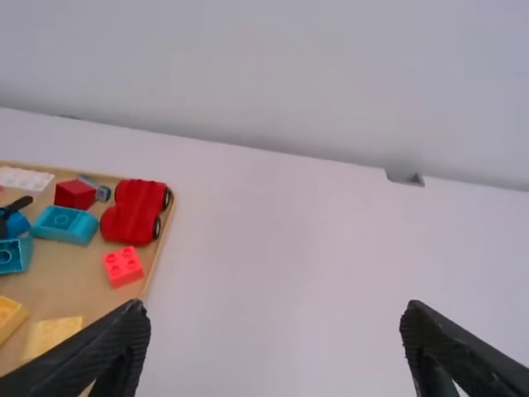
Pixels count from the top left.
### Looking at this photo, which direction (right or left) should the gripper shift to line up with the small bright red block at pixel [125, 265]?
left

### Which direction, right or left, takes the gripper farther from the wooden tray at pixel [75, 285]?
right

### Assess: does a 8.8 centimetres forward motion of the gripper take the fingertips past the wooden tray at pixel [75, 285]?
no

